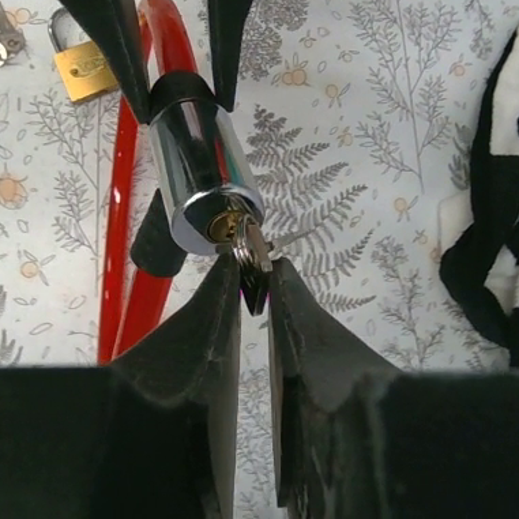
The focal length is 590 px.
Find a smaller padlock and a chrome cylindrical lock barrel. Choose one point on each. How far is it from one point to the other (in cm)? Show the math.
Smaller padlock: at (82, 66), depth ≈ 35.0 cm
Chrome cylindrical lock barrel: at (211, 192), depth ≈ 14.4 cm
Offset in the image plane ≈ 12.2 cm
Depth offset = 35.0 − 14.4 = 20.6 cm
Straight-line distance = √(offset in the image plane² + depth offset²) = √(12.2² + 20.6²) = 23.9 cm
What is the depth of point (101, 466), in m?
0.040
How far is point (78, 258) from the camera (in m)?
0.348
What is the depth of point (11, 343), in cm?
33.5
